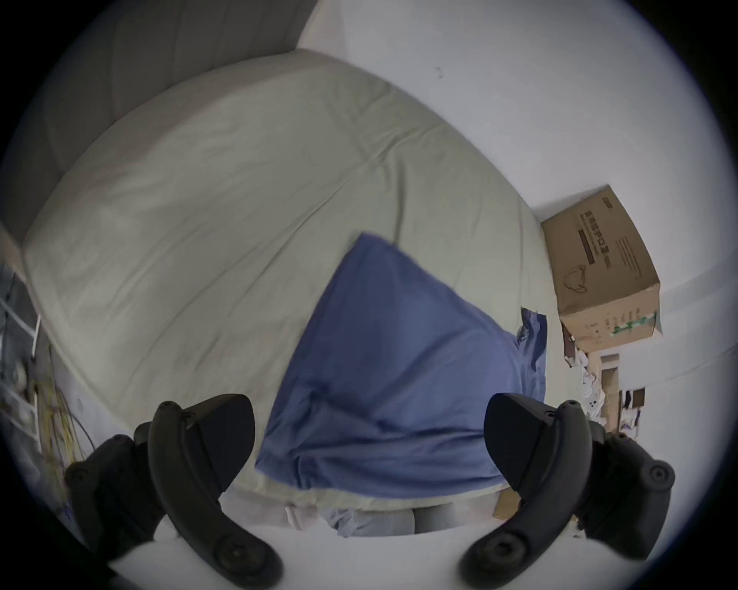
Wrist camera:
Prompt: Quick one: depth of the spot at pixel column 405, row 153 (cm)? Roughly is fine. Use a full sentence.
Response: Along the camera's viewing axis, the spot at pixel column 405, row 153 is 43 centimeters out.

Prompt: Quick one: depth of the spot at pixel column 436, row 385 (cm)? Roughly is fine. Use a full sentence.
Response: Along the camera's viewing axis, the spot at pixel column 436, row 385 is 28 centimeters out.

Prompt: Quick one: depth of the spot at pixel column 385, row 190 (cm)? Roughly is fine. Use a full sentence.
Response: Along the camera's viewing axis, the spot at pixel column 385, row 190 is 35 centimeters out.

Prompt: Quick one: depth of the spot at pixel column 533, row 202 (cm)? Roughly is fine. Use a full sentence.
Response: Along the camera's viewing axis, the spot at pixel column 533, row 202 is 87 centimeters out.

